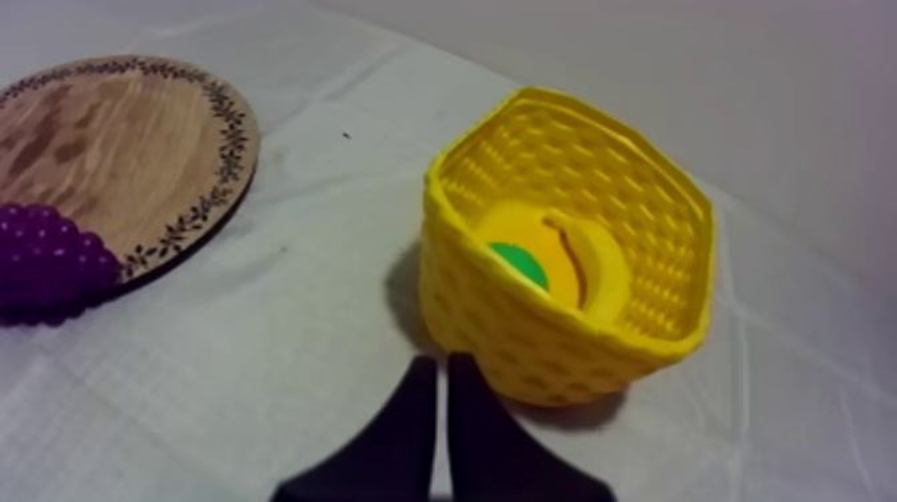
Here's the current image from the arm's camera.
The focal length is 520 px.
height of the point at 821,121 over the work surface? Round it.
0.15 m
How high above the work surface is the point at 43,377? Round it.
0.00 m
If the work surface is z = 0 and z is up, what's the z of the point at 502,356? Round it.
0.04 m
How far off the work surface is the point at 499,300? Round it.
0.08 m
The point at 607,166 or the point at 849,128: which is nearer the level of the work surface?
the point at 607,166
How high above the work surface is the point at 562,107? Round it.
0.10 m
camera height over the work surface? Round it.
0.26 m
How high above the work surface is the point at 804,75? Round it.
0.18 m
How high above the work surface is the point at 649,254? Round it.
0.04 m
